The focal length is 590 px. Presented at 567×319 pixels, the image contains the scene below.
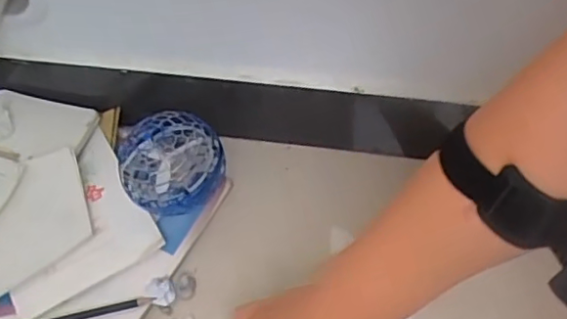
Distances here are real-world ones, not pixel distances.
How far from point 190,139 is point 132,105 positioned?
0.408 ft

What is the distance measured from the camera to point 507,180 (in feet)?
0.936

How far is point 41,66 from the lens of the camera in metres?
0.594

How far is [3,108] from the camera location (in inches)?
23.93

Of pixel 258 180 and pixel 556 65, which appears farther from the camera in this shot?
pixel 258 180

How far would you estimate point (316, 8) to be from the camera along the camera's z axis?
458mm

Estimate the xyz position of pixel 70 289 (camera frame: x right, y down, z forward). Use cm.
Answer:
(-18.0, 11.0, 51.5)

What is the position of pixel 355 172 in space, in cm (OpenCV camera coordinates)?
(7.3, 1.3, 59.5)

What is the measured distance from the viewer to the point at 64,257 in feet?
1.734

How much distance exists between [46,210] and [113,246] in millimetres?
70

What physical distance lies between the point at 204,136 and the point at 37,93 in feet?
0.701

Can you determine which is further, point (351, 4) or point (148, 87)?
point (148, 87)

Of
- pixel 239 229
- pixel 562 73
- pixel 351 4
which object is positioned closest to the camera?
pixel 562 73

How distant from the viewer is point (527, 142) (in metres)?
0.274

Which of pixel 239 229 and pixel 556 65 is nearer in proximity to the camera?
pixel 556 65

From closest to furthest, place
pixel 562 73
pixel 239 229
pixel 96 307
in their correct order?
pixel 562 73 < pixel 96 307 < pixel 239 229

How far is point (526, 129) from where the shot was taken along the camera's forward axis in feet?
0.891

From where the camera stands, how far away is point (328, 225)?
1.835 feet

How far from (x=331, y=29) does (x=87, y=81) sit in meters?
0.263

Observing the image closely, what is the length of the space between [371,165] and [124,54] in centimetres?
26.1

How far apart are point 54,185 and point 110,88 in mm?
114

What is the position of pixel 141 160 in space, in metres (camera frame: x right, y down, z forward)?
(-0.122, 0.001, 0.520)

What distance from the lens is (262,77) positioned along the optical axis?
1.777 feet
